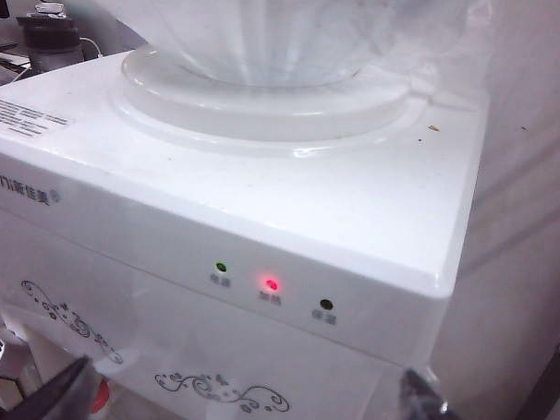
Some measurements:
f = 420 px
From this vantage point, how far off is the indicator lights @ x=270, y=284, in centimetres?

17.4 centimetres

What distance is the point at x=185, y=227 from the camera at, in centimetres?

17.8 centimetres

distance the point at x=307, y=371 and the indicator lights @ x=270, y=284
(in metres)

0.047 metres

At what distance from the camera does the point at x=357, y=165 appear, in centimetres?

21.4 centimetres

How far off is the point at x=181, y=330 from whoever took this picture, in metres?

0.214 metres

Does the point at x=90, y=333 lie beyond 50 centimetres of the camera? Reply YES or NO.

NO

